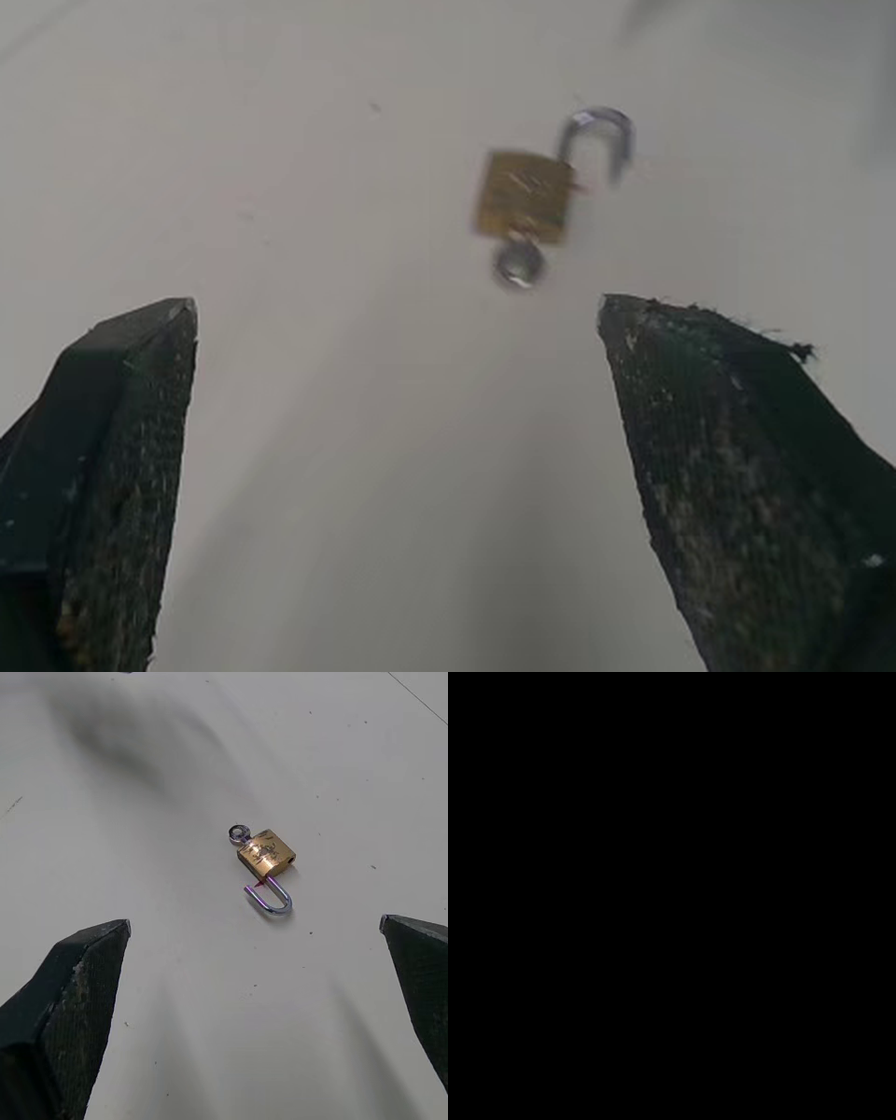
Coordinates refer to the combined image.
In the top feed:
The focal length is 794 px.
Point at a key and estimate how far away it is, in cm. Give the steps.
Location: (517, 264)
Edge pixels: (494, 266), (544, 266)
Size in the image = 544 - 494 = 50 px
True size ≈ 1.3 cm
Distance = focal length * true size / size in the image = 794 * 1.3 / 50 = 20.6 cm
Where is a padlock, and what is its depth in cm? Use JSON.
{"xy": [526, 195], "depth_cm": 22.2}
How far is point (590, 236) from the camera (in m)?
0.21
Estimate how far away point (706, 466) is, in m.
0.08
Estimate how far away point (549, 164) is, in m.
0.23
